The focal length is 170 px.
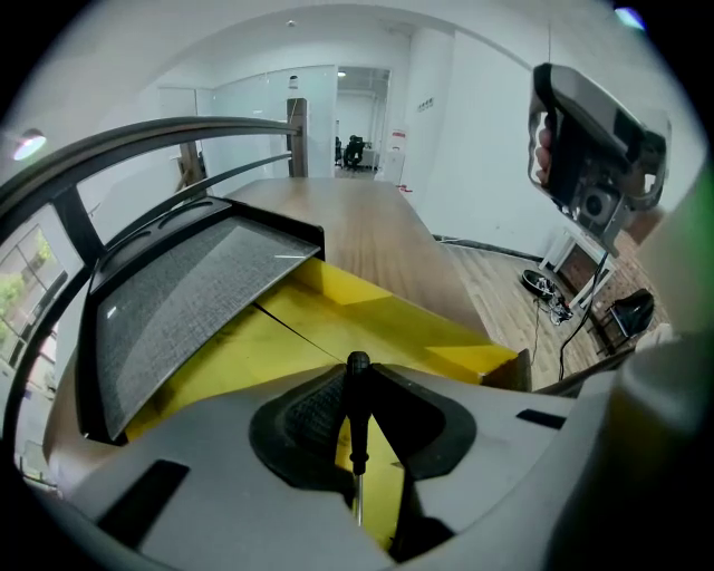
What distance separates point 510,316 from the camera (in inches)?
47.94

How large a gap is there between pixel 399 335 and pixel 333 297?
0.255ft

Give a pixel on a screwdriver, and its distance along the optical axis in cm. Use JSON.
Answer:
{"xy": [358, 416], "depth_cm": 9.6}

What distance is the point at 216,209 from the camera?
6.40 inches

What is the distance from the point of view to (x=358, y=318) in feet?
0.543

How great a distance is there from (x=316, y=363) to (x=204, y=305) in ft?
0.318

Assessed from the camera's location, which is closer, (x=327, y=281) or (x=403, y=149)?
(x=327, y=281)

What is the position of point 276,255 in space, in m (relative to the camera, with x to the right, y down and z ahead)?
(-0.068, -0.024, 0.131)

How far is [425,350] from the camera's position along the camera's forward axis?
5.75 inches

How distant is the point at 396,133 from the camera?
2.188 m

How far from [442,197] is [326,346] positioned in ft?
6.949

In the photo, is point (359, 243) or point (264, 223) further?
point (359, 243)

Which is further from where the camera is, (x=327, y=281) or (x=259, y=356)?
(x=327, y=281)

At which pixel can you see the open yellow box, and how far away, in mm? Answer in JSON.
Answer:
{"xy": [374, 323], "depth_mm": 162}

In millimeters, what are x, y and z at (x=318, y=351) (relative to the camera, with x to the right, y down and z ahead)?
(-35, 59, 140)

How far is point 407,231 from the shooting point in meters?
0.323

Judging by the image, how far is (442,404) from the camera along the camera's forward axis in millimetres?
52

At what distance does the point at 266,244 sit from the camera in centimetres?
14.0

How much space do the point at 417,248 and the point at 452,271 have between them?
0.072 metres
